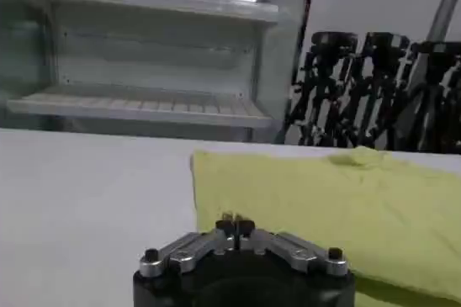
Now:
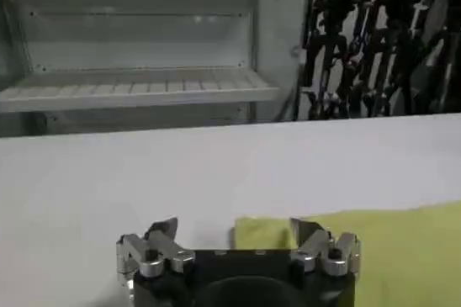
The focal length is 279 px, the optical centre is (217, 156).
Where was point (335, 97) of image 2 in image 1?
[322, 132]
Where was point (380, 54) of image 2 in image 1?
[366, 98]
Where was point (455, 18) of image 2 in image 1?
[433, 74]
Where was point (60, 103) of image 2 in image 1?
[79, 111]
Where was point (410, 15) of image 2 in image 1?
[396, 67]
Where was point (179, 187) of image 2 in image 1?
[168, 177]
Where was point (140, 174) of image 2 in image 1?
[141, 166]
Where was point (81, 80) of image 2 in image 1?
[99, 93]
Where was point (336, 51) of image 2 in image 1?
[327, 92]
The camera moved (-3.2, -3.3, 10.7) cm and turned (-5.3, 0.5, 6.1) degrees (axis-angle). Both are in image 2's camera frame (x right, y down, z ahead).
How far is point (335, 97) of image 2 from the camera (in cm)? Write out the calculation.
Same point in image 1: (322, 132)
Lens distortion: small
Corrected for the turn = (322, 132) rotated by (5.3, -0.5, -6.1) degrees = (316, 95)
Parallax in x = 316 - 335 = -19 px
Pixels from centre = 316 - 217 = 99 px
Depth = (focal length × move right - pixels from centre × move ahead) / parallax = (279 × (-3.2) - 99 × 10.7) / (-19) = (-892.8 - 1059.3) / (-19) = -1952.1 / (-19) = 102.7 cm
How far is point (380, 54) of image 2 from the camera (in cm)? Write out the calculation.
Same point in image 1: (366, 98)
Lens distortion: small
Corrected for the turn = (366, 98) rotated by (5.3, -0.5, -6.1) degrees = (358, 55)
Parallax in x = 358 - 380 = -22 px
Pixels from centre = 358 - 217 = 141 px
Depth = (focal length × move right - pixels from centre × move ahead) / parallax = (279 × (-3.2) - 141 × 10.7) / (-22) = (-892.8 - 1508.7) / (-22) = -2401.5 / (-22) = 109.2 cm
